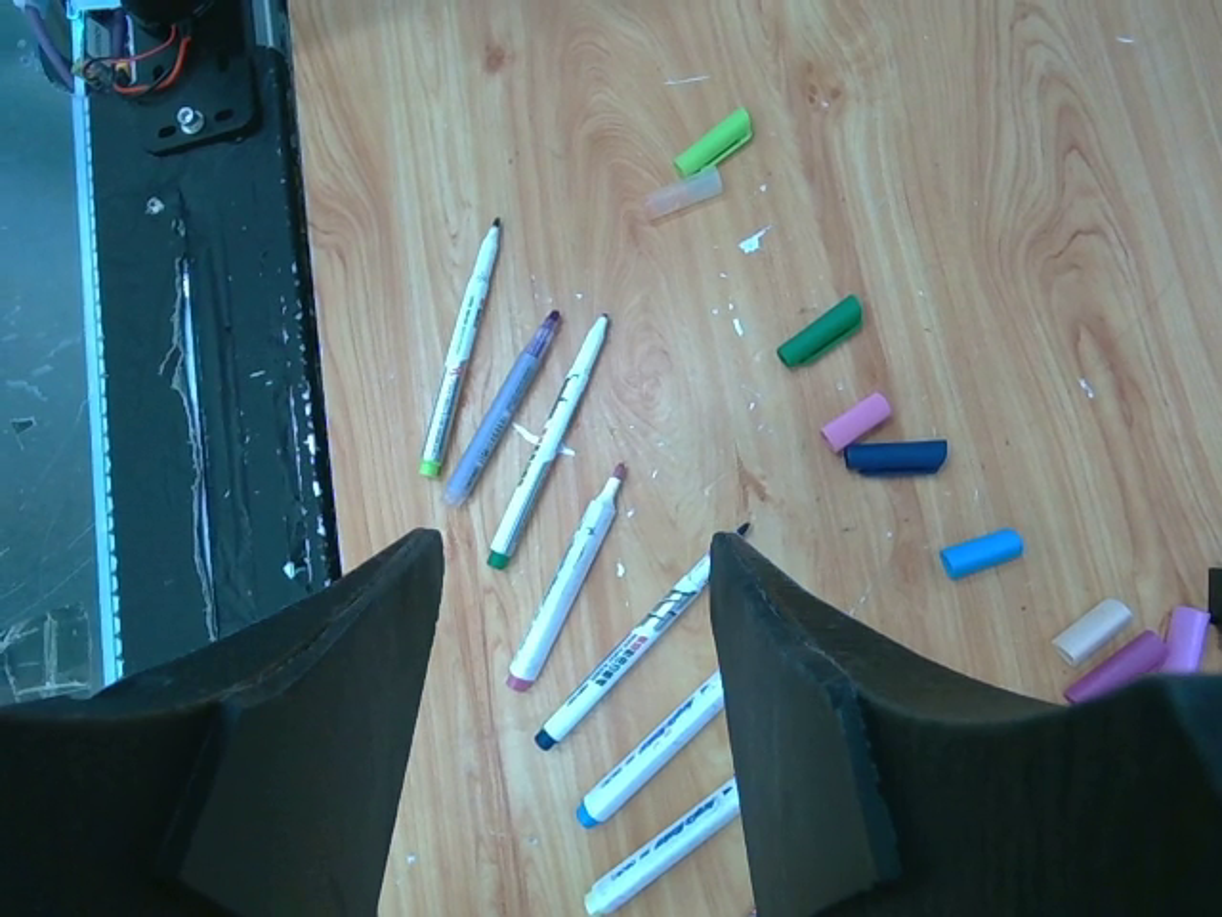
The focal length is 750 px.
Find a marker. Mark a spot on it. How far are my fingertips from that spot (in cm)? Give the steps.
Where the fingertips would meet: pixel (573, 551), depth ≈ 14.9 cm
Marker: pixel (600, 514), depth ≈ 33.8 cm
Forward = object depth − fingertip depth = 33.8 − 14.9 = 18.9 cm
Right of the fingertips ≈ 0.4 cm
Down from the fingertips ≈ 0.8 cm
Distance = √(forward² + right² + down²) = √(18.9² + 0.4² + 0.8²) = 18.9 cm
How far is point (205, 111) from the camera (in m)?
0.410
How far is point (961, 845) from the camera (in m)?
0.053
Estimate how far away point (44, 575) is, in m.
0.390
